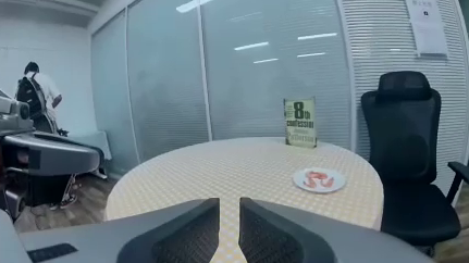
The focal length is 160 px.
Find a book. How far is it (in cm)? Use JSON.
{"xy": [300, 123], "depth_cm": 78.1}
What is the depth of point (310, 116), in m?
0.732
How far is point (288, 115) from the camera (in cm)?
83.5
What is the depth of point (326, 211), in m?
0.307
